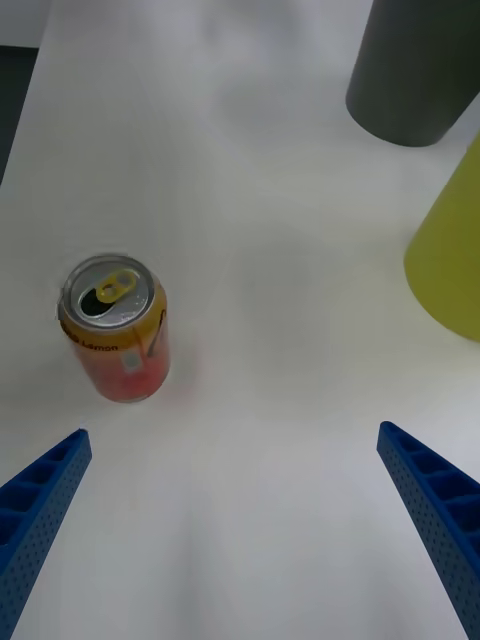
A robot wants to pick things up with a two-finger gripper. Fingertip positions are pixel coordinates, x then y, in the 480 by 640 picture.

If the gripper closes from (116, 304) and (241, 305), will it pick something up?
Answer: No

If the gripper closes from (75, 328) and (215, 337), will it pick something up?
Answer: No

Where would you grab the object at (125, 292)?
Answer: [[45, 333], [182, 306]]

